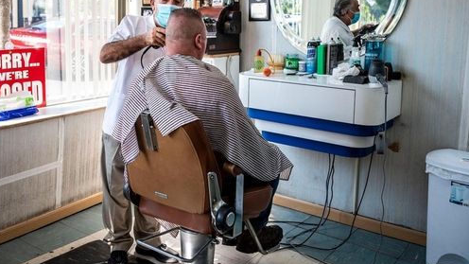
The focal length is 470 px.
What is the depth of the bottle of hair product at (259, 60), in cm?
303.1
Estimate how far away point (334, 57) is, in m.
2.842
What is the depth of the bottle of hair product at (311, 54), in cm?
287.3
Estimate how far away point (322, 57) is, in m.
2.855
